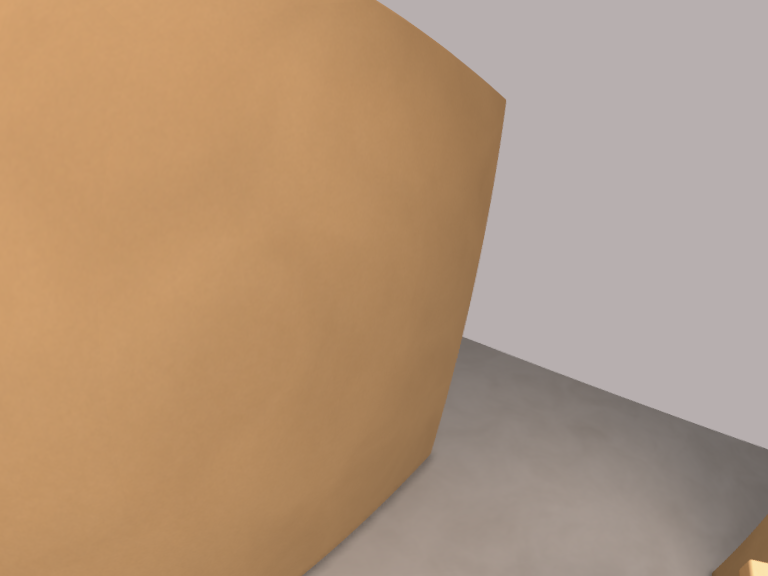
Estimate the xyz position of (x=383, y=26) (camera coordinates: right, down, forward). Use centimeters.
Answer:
(-0.1, -48.4, 55.6)

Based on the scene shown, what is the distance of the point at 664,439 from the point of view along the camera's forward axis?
1.778m

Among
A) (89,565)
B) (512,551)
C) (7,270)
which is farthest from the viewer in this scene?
(512,551)

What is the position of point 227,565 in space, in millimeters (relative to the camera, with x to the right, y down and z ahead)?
(-369, 654, 629)

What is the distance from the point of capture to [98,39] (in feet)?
0.754

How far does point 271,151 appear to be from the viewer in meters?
0.475

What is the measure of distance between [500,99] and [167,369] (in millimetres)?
1217

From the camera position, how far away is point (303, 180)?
0.542 metres

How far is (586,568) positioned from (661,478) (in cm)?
88.4

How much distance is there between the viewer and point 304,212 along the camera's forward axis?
566 millimetres

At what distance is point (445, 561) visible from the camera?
108.3 centimetres

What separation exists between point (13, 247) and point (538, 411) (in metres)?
2.429

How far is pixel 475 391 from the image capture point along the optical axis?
2.241 metres

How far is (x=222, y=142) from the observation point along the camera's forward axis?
1.337ft

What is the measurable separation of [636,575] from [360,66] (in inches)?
76.87

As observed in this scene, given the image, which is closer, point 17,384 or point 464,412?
point 17,384

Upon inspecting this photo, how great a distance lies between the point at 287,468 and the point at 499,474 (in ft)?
4.063

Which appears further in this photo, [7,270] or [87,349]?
[87,349]

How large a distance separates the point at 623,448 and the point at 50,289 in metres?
2.507

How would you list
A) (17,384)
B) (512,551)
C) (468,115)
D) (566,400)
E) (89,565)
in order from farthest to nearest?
(566,400) → (512,551) → (468,115) → (89,565) → (17,384)

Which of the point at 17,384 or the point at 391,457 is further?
the point at 391,457

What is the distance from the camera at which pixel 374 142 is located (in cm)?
64.9

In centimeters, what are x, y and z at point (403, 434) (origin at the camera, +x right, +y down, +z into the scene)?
(7.0, 52.8, 124.2)
